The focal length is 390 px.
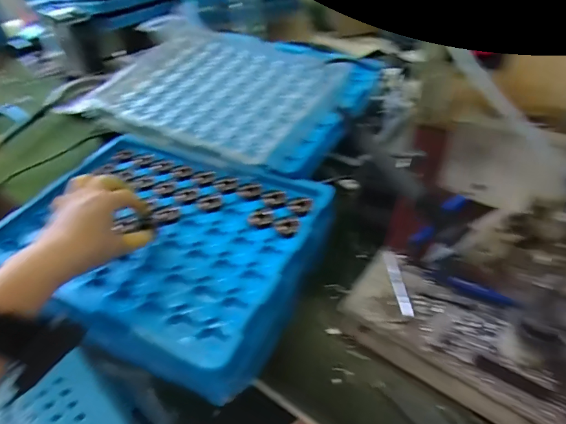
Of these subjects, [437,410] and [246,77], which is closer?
[437,410]

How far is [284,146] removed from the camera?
1.787 ft

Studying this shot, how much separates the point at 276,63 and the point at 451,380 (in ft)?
1.79

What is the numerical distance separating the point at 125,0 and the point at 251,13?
13.10 inches

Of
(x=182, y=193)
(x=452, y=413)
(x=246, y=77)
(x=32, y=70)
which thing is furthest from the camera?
(x=32, y=70)

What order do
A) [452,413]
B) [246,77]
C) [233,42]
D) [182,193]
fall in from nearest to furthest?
[452,413] < [182,193] < [246,77] < [233,42]

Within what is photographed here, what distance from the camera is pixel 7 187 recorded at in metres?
0.67

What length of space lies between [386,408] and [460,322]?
107 mm

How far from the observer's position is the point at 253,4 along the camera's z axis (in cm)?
88.2

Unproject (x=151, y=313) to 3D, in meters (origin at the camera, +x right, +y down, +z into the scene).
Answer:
(-0.134, 0.104, 0.403)

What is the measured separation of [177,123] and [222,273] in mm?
280

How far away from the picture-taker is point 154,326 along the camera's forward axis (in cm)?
39.5

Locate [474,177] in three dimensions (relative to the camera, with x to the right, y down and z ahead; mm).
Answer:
(138, -25, 283)

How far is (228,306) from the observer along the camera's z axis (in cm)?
40.7

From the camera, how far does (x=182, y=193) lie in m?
0.53

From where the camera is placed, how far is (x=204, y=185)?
1.794 feet

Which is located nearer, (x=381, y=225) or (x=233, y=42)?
(x=381, y=225)

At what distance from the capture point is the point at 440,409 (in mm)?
365

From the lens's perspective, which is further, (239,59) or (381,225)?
(239,59)

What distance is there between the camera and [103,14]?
36.57 inches

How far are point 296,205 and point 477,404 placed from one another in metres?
0.28

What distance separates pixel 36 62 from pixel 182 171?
2.528 ft

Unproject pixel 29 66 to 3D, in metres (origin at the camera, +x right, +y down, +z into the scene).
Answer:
(-0.662, -0.379, 1.031)
